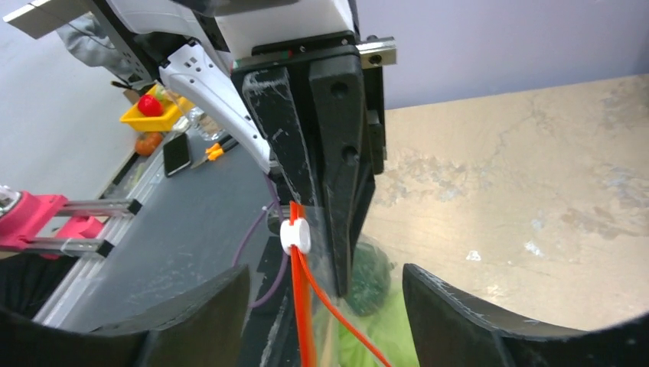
Q1. Could you estimate how far pixel (53, 215) is from the camera? (Unit: cm) Just the number.
A1. 82.9

Q2. Report the point-to-point distance between pixel (255, 254) and pixel (559, 141). (Unit: cm) Just the number.
A2. 50.9

Q3. Give me the direct distance from pixel (53, 215) to pixel (22, 280). (Unit: cm) Just the number.
A3. 18.0

Q4. How big is the depth gap between pixel (148, 60) and pixel (192, 310)? (Unit: cm) Just the number.
A4. 33.4

Q5. From the camera, how far is pixel (255, 254)? (Unit: cm) Just the number.
A5. 55.1

Q6. I'd like the distance from the camera to pixel (22, 280). (Unit: cm) Just the number.
A6. 82.5

Q7. How far do you reckon pixel (148, 60) is from pixel (192, 310)? (Unit: cm) Just the number.
A7. 43.3

